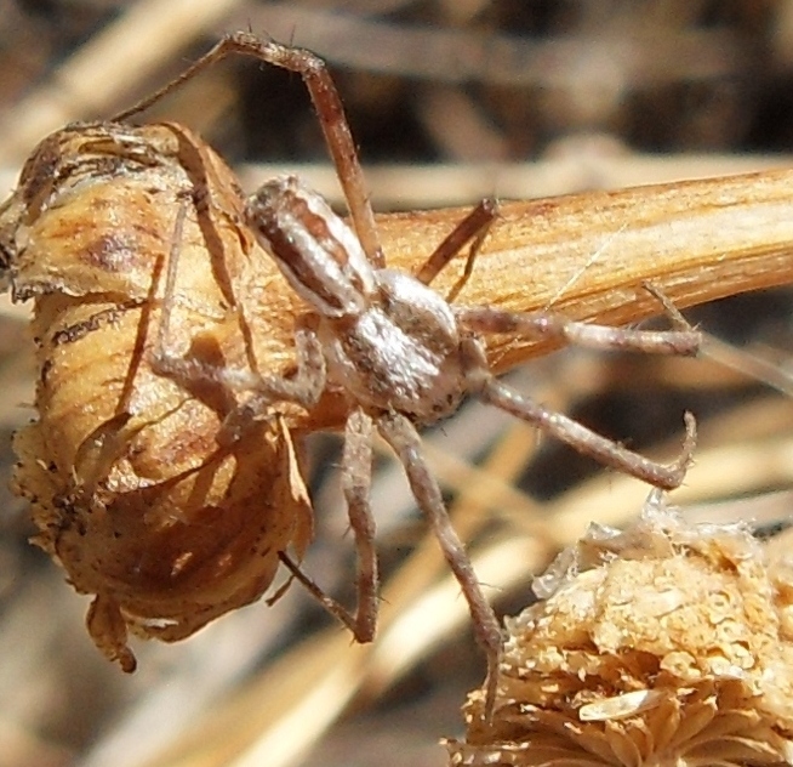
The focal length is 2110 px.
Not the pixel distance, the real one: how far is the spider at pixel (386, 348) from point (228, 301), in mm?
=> about 7mm
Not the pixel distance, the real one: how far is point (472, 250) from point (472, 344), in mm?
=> about 4mm
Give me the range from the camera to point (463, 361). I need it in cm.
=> about 4.3cm
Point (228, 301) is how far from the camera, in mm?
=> about 37mm
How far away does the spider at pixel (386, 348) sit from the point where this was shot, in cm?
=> about 4.3cm
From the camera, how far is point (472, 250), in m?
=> about 0.038m
